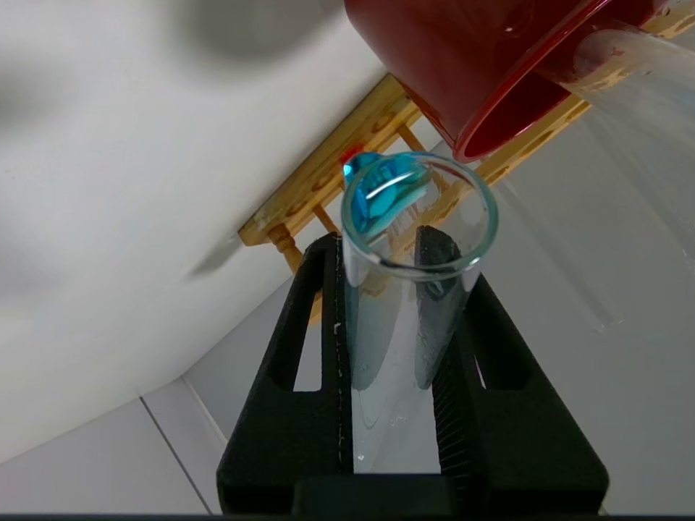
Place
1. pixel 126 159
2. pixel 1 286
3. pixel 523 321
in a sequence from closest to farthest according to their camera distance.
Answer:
pixel 126 159 → pixel 1 286 → pixel 523 321

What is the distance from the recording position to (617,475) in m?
0.453

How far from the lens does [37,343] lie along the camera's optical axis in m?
0.295

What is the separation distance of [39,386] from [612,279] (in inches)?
19.57

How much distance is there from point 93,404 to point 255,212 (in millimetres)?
349

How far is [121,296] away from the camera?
314mm

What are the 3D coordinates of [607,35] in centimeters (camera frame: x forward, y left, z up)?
(11.3, -6.2, 5.4)

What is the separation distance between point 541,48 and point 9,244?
0.211 meters

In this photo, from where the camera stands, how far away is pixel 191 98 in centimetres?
19.1

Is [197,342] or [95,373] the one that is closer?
[95,373]

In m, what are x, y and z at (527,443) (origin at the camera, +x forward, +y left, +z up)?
(0.077, -0.030, -0.030)

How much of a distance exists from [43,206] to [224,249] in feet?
0.573

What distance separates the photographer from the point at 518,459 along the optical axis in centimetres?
7.5

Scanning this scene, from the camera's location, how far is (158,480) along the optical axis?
589 mm

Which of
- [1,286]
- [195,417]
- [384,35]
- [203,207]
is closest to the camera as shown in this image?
[384,35]

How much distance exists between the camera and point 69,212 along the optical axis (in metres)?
0.204

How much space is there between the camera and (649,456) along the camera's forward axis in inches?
17.28

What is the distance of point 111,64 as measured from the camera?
15.2 centimetres

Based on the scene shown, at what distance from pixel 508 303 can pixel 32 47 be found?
17.39 inches

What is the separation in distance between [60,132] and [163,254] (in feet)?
0.473

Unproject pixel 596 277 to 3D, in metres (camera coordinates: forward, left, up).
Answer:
(0.440, -0.232, -0.016)

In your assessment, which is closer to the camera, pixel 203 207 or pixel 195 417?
pixel 203 207

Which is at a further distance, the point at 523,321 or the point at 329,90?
the point at 523,321
